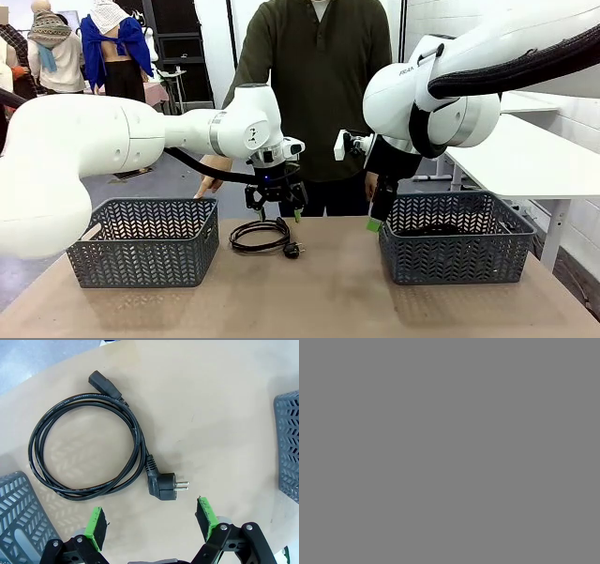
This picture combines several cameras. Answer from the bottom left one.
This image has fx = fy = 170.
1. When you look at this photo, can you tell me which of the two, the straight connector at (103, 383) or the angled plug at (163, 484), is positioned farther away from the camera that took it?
The angled plug
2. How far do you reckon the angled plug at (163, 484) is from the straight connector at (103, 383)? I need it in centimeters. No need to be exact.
14 cm
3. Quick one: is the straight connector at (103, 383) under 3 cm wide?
Yes
